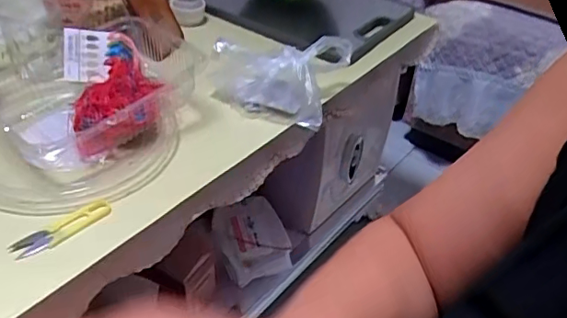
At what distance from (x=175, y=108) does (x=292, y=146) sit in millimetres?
157

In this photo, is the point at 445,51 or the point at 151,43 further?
the point at 445,51

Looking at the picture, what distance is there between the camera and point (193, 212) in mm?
578

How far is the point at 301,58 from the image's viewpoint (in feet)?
2.19

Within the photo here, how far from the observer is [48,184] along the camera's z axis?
535 mm

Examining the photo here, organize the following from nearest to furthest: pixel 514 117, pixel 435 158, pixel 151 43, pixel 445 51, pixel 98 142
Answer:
pixel 514 117 < pixel 98 142 < pixel 151 43 < pixel 445 51 < pixel 435 158

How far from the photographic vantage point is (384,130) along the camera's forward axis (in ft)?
3.49

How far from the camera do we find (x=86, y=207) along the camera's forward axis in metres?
0.51

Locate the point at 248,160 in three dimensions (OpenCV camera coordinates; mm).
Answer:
(-40, 2, 607)

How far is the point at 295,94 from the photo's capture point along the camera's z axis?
665 mm

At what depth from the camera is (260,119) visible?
26.11 inches

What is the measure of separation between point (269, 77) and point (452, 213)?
1.219 feet

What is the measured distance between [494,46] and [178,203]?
2.958 feet

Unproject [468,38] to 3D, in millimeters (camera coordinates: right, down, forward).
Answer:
(429, -282, 1220)

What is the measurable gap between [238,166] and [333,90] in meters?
0.22

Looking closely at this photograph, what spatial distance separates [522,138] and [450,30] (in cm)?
101.5

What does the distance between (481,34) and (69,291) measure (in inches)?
40.97

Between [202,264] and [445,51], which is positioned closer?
[202,264]

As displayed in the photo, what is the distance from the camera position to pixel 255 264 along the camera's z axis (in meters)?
0.88

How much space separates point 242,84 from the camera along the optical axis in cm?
66.4

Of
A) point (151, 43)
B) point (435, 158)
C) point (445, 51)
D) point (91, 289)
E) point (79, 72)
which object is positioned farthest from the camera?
point (435, 158)

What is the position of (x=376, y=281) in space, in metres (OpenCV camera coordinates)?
(0.059, 0.078, 0.335)

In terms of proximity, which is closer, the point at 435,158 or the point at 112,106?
the point at 112,106
